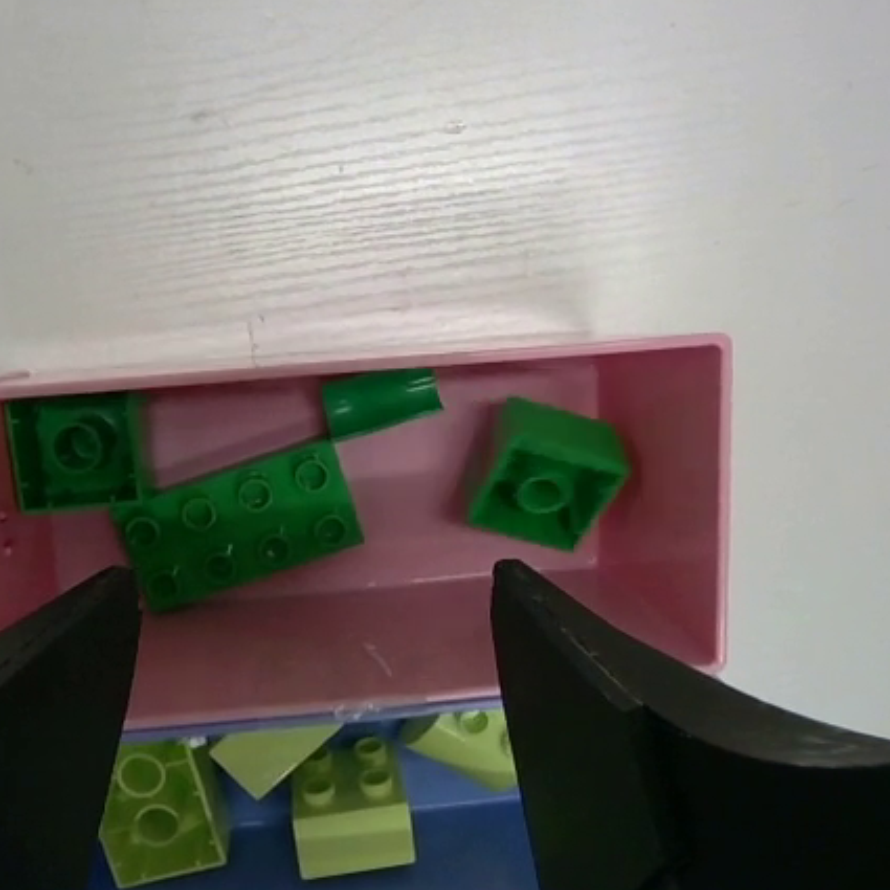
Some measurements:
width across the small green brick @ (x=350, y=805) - 3 centimeters.
